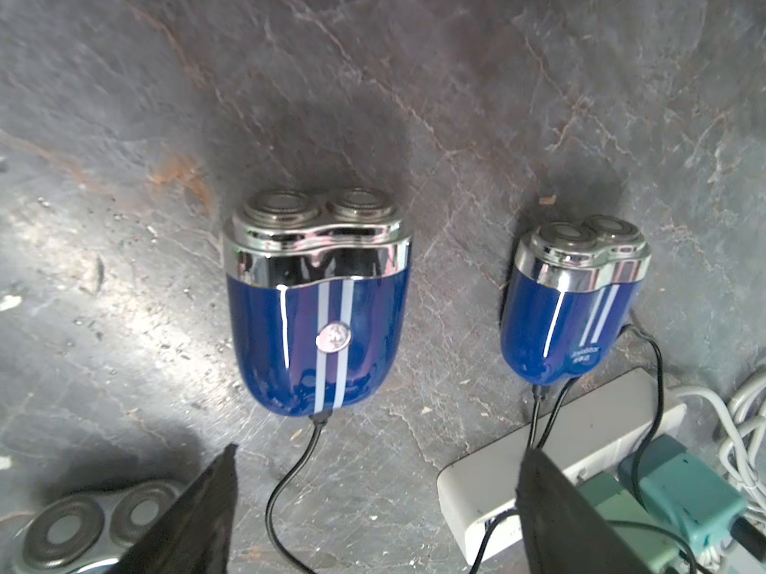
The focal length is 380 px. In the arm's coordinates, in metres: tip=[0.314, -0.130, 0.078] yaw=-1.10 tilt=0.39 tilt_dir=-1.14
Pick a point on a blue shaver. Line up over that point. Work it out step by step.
Blue shaver: at (318, 311)
Spot straight below the gripper: (338, 391)
Gap right in the picture ≈ -0.004 m
Gap up in the picture ≈ 0.029 m
Picture right, in the arm's axes = (cos(yaw), sin(yaw)) = (cos(-1.10), sin(-1.10)) = (0.454, -0.891)
Picture up, in the arm's axes = (-sin(yaw), cos(yaw)) = (0.891, 0.454)
Move = gap right · picture right + gap up · picture up = -0.004 · (0.454, -0.891) + 0.029 · (0.891, 0.454) = (0.024, 0.017) m
New position = tip + move = (0.314, -0.130) + (0.024, 0.017) = (0.338, -0.113) m
Distance to move = √(0.024² + 0.017²) = 0.029 m
Lined up before moving (within 0.02 m)? 0.029 ≥ 0.02, so no
